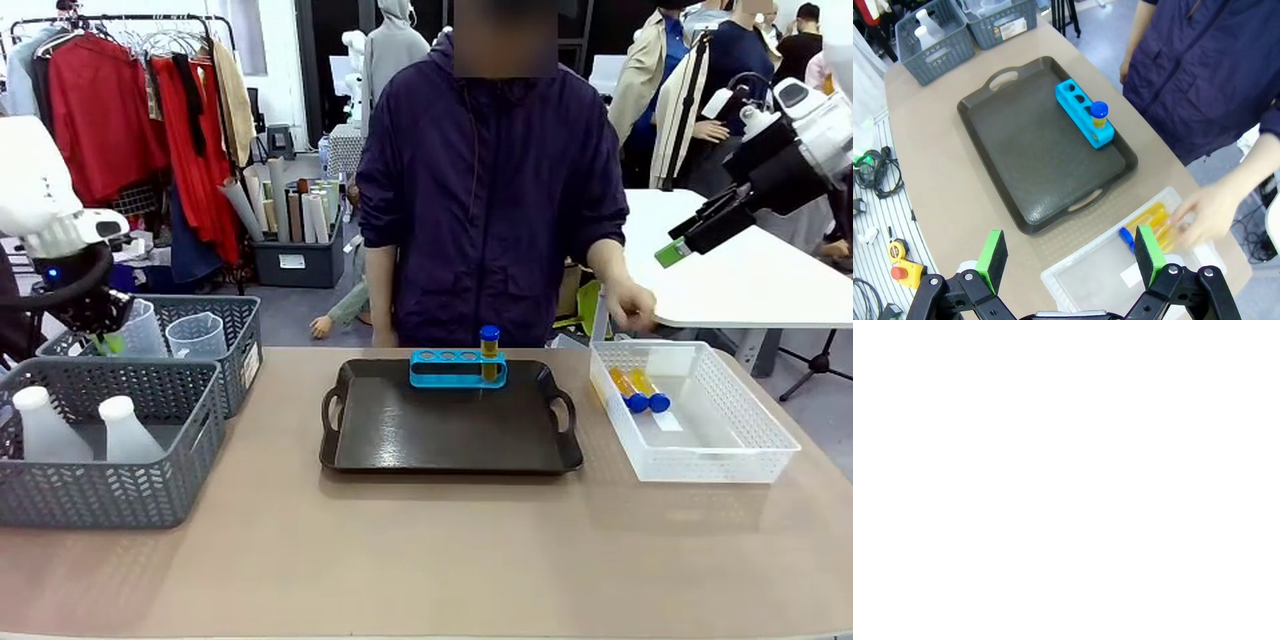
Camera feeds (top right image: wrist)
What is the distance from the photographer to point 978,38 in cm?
62.1

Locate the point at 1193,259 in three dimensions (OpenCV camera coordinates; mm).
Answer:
(265, 197, 433)

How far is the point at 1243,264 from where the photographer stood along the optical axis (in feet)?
1.389

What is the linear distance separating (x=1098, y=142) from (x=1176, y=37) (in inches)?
11.26

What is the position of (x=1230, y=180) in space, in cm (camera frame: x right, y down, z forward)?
(27.1, 2.6, 33.7)

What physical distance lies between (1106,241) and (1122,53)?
1.819 m

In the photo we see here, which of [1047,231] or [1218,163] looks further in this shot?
[1218,163]

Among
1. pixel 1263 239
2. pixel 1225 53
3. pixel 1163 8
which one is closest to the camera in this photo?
pixel 1225 53

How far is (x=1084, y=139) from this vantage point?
21.42 inches

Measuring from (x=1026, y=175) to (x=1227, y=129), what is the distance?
47.0 cm

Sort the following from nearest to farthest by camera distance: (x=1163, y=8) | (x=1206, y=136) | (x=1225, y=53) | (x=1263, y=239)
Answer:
(x=1225, y=53) < (x=1163, y=8) < (x=1206, y=136) < (x=1263, y=239)

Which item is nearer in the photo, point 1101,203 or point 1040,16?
point 1101,203

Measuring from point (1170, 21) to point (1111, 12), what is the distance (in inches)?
82.11

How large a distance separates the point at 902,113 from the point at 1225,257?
3.116 feet

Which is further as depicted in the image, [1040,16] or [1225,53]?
[1040,16]

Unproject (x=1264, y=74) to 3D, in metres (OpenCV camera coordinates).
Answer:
(0.369, -0.168, 0.321)

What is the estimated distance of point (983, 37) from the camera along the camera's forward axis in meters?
0.623

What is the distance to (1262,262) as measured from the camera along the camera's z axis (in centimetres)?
118.3

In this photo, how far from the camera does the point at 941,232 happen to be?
48.1 centimetres

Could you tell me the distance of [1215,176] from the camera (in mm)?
1452

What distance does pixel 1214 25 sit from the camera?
0.342 metres

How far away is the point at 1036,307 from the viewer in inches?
16.52

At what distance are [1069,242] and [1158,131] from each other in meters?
0.383
